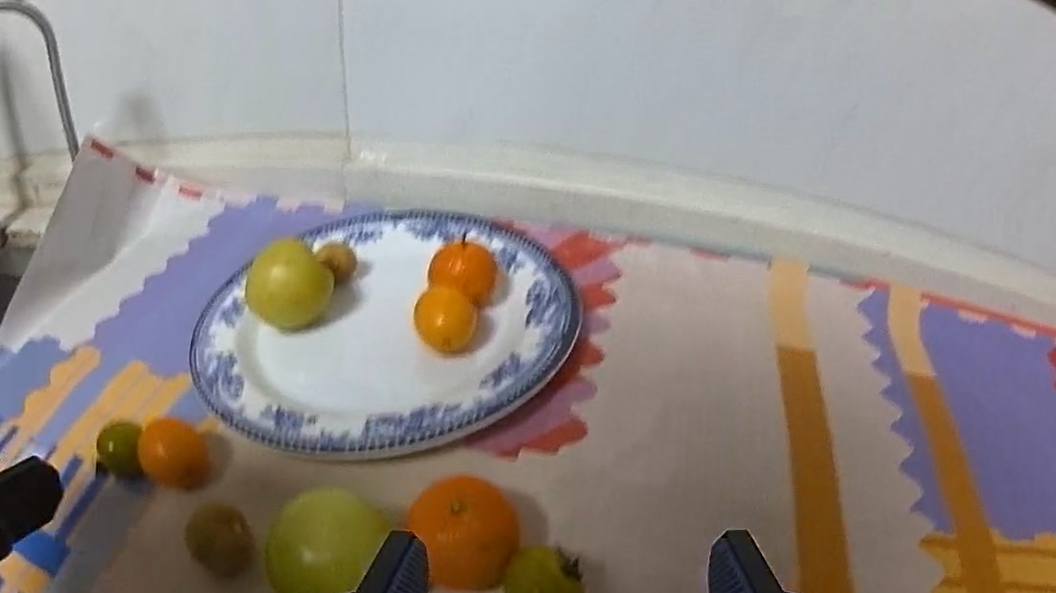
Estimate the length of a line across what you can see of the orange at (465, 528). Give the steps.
True span ≈ 4.1 cm
Edge pixels: (445, 479), (491, 589)
Apparent span = √((491 - 445)² + (589 - 479)²) = 119 px
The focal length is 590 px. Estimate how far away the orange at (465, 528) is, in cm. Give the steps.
Depth = focal length × true span / apparent span = 590 × 4.1 / 119 = 20.3 cm
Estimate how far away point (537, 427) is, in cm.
26.9
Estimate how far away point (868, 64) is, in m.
0.287
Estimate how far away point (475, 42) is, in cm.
33.0
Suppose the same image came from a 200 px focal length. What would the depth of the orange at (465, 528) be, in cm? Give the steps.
Depth = focal length × true span / apparent span = 200 × 4.1 / 119 = 6.9 cm
